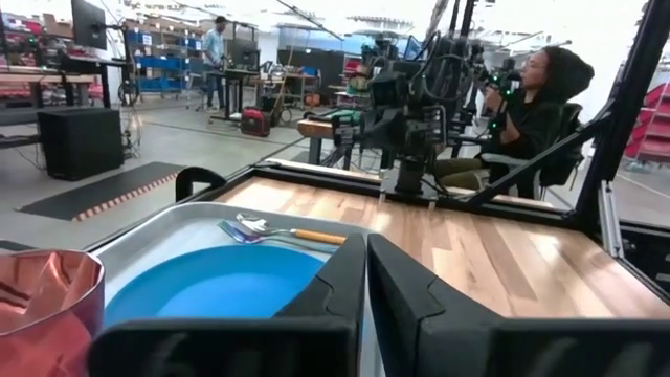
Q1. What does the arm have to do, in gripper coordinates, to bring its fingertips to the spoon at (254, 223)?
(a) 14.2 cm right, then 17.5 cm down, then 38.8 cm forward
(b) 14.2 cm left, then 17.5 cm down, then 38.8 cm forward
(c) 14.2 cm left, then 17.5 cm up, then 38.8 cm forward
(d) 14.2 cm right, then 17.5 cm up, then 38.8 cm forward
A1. b

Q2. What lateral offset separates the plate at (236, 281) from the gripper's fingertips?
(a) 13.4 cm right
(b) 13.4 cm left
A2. b

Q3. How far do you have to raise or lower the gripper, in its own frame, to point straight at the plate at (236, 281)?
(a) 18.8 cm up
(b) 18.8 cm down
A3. b

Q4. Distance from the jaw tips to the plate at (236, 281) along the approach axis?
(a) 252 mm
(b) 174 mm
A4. a

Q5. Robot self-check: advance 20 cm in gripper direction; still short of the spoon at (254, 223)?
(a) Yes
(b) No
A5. a

